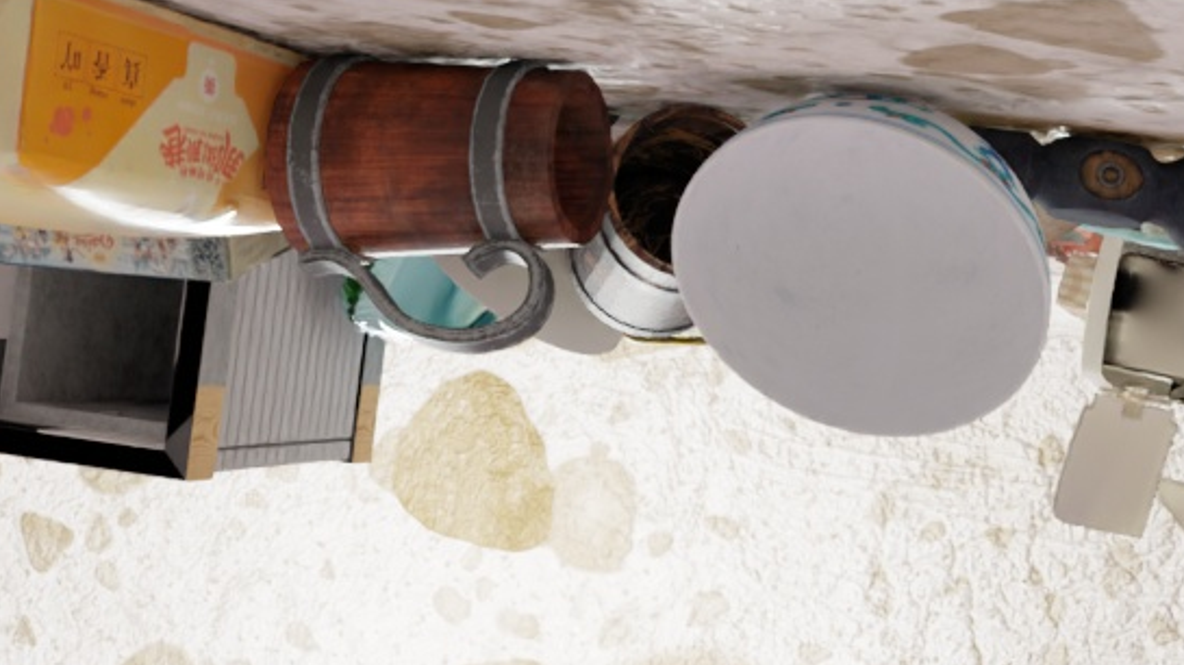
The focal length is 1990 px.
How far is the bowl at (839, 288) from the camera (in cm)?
76.3
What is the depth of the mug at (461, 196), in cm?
75.2
